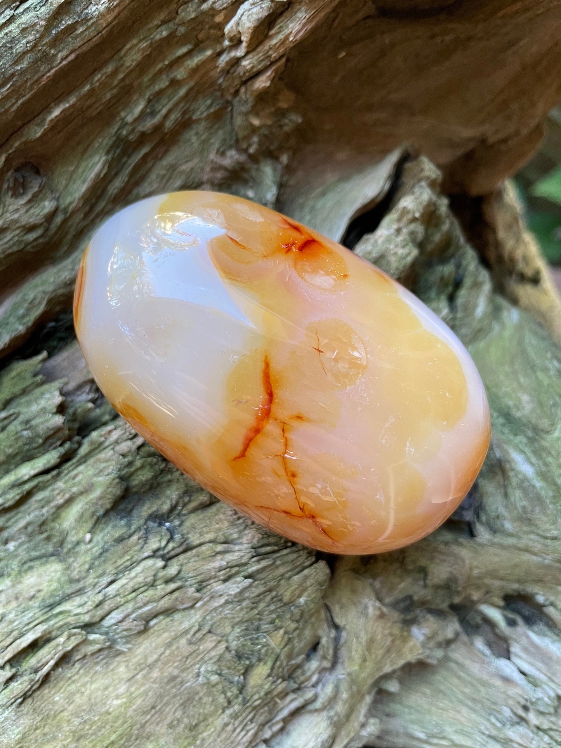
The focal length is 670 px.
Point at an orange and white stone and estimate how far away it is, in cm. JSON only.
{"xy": [280, 371], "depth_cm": 10.4}
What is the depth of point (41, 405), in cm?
12.3
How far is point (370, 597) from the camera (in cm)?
12.4
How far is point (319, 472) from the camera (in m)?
0.105
